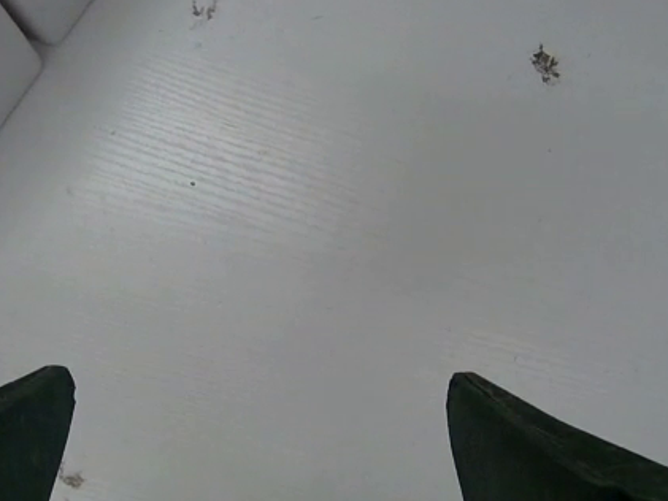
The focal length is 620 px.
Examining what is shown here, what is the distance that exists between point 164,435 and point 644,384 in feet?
0.901

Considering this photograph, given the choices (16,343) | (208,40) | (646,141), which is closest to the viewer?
(16,343)

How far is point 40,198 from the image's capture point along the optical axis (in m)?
0.333

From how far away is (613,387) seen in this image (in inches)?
14.22

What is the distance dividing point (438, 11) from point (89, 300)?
0.843ft

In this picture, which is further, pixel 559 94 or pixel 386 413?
pixel 559 94

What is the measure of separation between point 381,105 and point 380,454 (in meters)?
0.196

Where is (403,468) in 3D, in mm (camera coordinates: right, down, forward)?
(39, 122, 340)

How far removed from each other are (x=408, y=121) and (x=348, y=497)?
0.214 m

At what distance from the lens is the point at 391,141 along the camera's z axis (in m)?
0.362

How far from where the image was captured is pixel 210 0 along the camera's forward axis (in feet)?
1.178

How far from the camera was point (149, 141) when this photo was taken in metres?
0.345

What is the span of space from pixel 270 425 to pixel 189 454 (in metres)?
0.047

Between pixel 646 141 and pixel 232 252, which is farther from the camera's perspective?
pixel 646 141

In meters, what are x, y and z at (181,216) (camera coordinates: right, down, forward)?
(-0.085, -0.019, 0.342)

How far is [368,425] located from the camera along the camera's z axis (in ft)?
1.118

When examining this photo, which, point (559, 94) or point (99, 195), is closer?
point (99, 195)

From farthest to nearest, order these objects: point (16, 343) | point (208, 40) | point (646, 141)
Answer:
point (646, 141) → point (208, 40) → point (16, 343)

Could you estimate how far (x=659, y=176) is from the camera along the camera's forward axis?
0.380 metres

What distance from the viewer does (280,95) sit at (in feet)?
1.173

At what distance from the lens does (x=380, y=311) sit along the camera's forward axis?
350mm

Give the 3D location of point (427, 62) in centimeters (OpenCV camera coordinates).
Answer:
(5.2, -10.6, 37.1)

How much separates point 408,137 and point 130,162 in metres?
0.157
